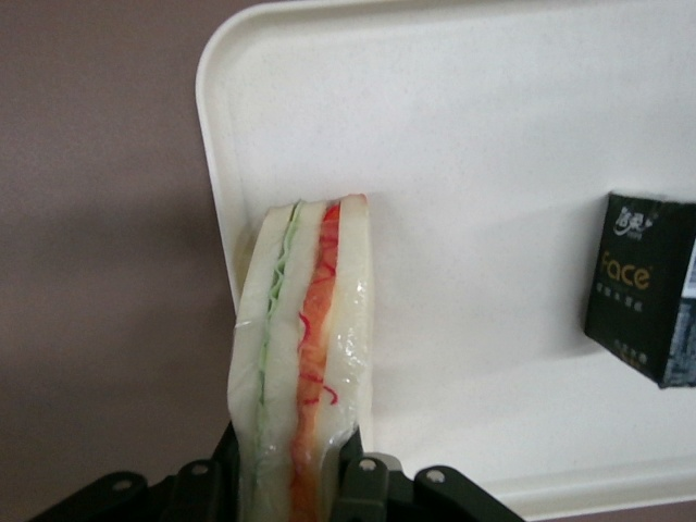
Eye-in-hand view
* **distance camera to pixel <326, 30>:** 18 centimetres
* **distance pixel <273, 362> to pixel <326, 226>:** 5 centimetres
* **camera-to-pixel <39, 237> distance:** 19 centimetres
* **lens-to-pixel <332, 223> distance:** 16 centimetres
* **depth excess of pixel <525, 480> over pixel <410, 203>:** 4 centimetres
